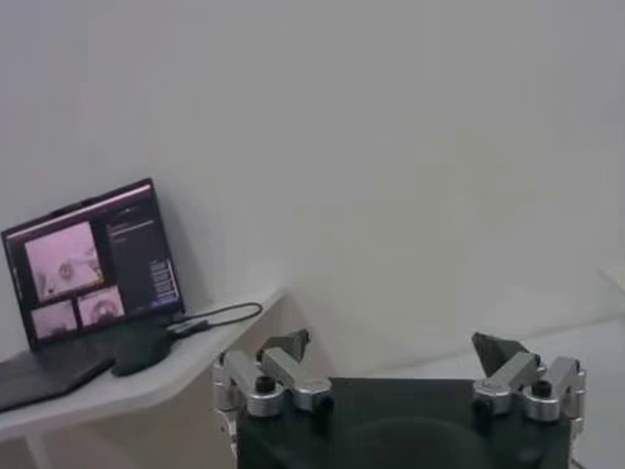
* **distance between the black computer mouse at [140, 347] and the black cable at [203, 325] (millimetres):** 93
